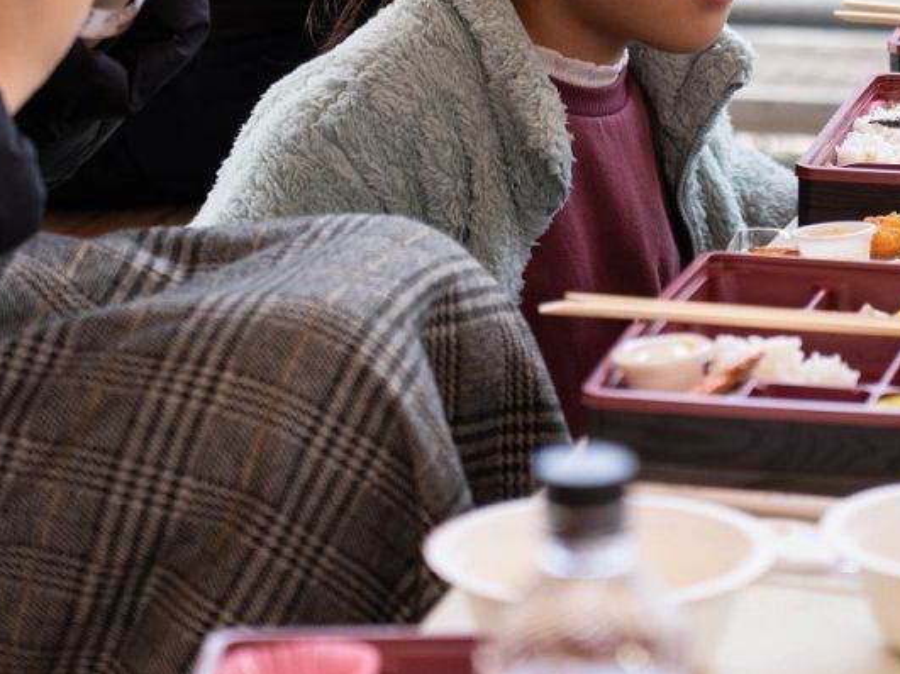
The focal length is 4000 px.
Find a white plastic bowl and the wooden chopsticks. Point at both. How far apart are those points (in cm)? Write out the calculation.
White plastic bowl: at (663, 546), depth ~ 150.5 cm
Wooden chopsticks: at (782, 317), depth ~ 169.9 cm
Offset across the image ~ 8.6 cm
Depth offset = 169.9 - 150.5 = 19.4 cm
Straight-line distance = sqrt(offset across the image**2 + depth offset**2) = sqrt(8.6**2 + 19.4**2) = 21.2 cm
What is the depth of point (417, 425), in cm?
164.6
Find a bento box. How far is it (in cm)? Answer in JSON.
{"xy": [863, 417], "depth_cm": 159.6}
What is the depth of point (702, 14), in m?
2.22
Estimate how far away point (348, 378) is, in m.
1.64
